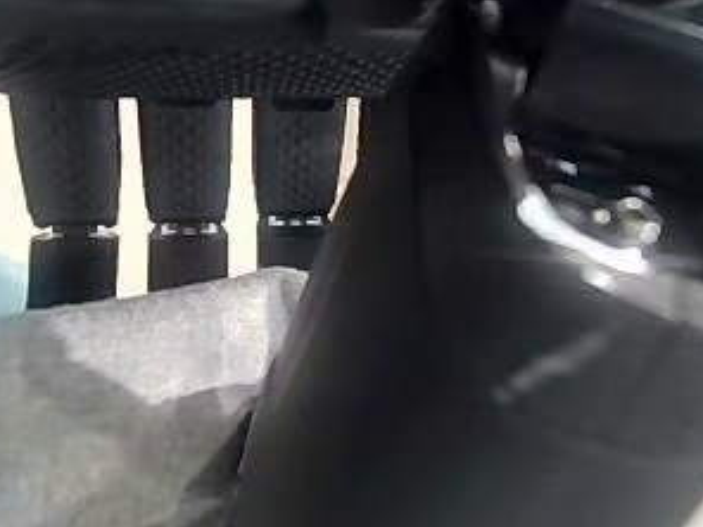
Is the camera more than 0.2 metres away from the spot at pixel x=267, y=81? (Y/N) N.
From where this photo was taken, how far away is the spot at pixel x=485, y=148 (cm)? 7.0
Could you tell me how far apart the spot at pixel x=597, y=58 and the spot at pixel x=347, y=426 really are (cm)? 4.8
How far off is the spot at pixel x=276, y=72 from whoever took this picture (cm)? 8.4
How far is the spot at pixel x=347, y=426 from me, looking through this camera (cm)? 8.7
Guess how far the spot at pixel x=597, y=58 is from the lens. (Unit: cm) 6.5
